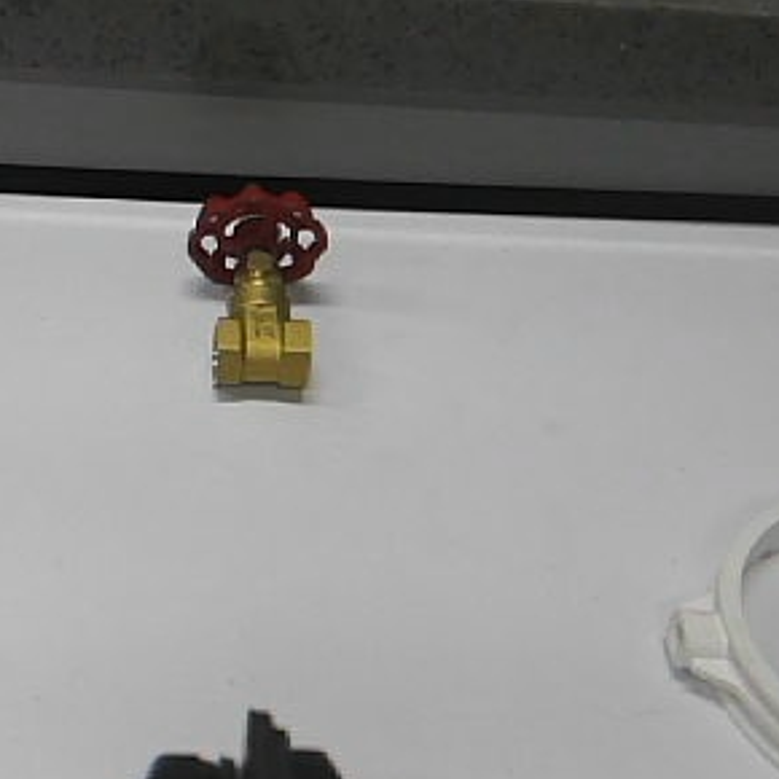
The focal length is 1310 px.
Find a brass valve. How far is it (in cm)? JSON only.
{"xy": [261, 240], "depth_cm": 49.1}
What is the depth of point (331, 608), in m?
0.411
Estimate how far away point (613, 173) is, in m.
0.562
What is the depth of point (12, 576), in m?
0.409
